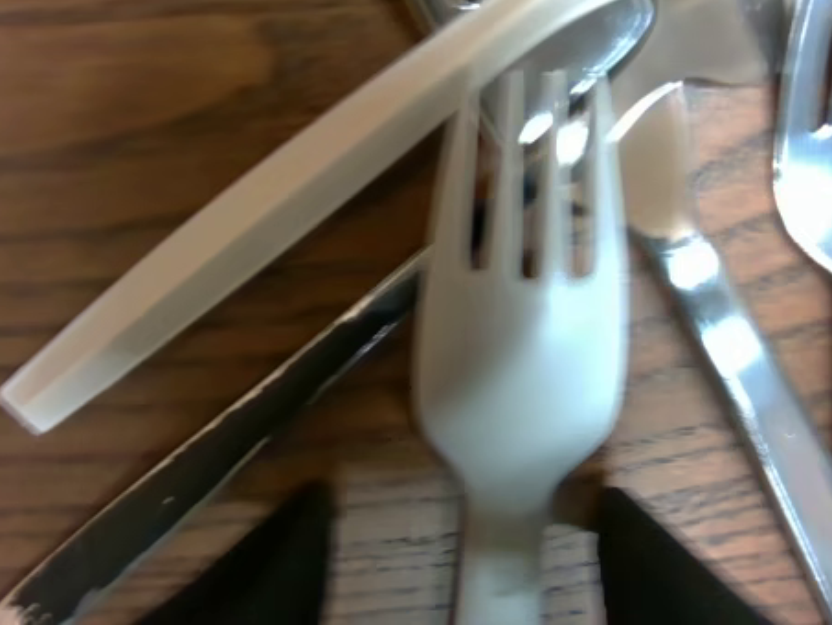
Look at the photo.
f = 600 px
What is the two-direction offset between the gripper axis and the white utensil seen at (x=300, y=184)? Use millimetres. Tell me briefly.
Go 22 millimetres left and 50 millimetres up.
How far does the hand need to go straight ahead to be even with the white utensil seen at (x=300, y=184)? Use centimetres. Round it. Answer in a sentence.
To be level with the white utensil seen at (x=300, y=184), the gripper must still advance 1 centimetre.
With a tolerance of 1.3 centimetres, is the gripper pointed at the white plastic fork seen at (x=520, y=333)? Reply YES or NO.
NO
